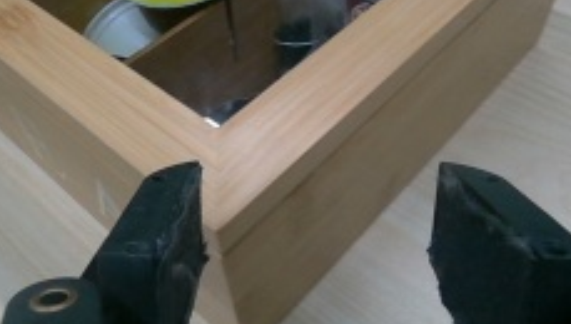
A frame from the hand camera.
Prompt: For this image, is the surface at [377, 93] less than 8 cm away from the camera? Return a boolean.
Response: False

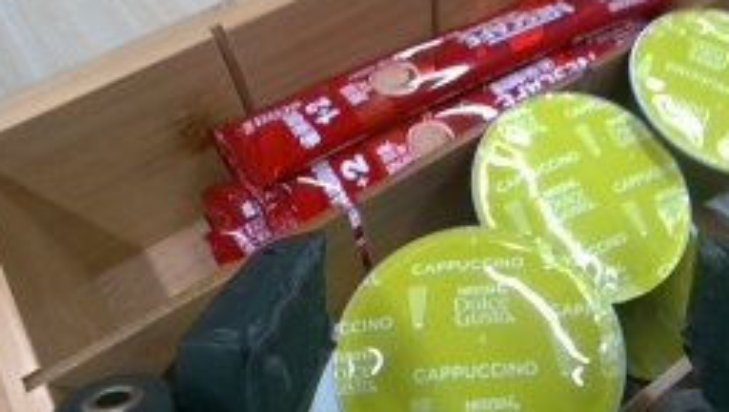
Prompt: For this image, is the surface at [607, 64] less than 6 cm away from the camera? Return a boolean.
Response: False

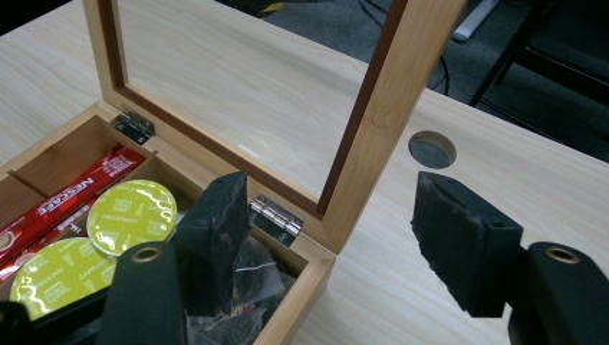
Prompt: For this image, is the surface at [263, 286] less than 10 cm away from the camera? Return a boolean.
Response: False

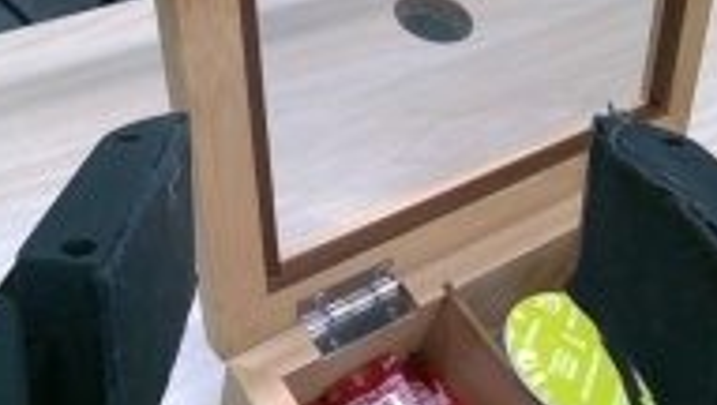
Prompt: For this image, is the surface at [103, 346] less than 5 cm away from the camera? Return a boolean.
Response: False

